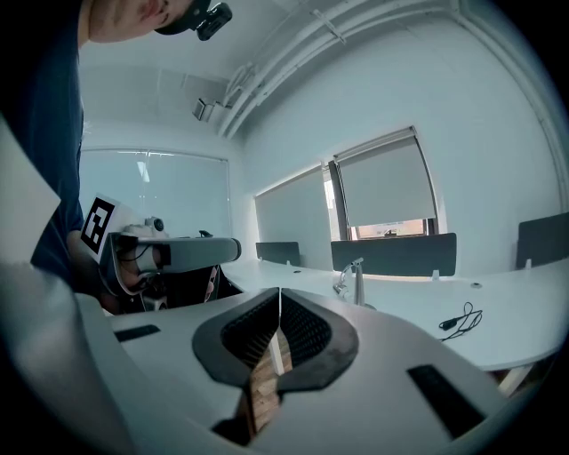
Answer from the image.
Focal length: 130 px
Along the camera's viewing axis, the spot at pixel x=178, y=132 is 1.42 metres out.
Seen from the camera, of the spot at pixel x=273, y=122 and the spot at pixel x=250, y=191 the further one is the spot at pixel x=250, y=191.
Measured in 3D, the distance from the spot at pixel x=178, y=132 to the spot at pixel x=278, y=139 is 1.49 metres.
From the lens, the spot at pixel x=244, y=211 is about 2.02 metres away.
In this photo, of the spot at pixel x=264, y=236 and the spot at pixel x=278, y=139, the more distant one is the spot at pixel x=264, y=236.
